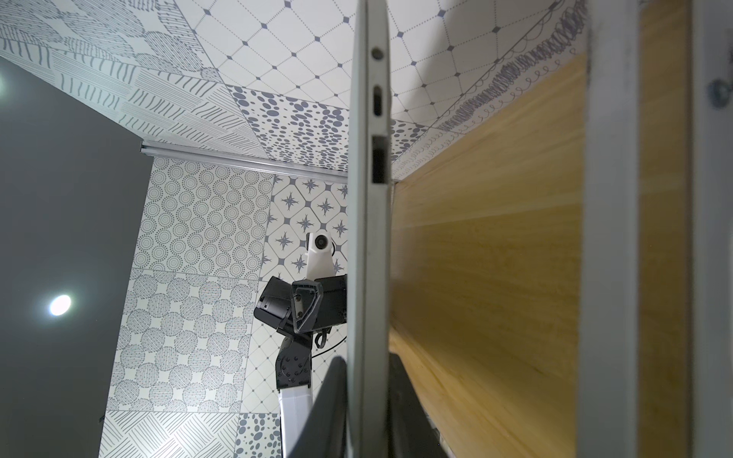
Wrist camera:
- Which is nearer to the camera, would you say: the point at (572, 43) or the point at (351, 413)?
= point at (351, 413)
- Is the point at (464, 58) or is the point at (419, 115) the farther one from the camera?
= point at (419, 115)
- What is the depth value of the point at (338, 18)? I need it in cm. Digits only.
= 25.0
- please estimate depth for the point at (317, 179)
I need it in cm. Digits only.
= 82.4
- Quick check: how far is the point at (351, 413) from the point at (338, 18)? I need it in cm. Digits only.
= 29.7
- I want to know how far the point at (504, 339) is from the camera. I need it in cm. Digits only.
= 12.9
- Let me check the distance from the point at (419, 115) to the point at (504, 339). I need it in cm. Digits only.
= 36.2
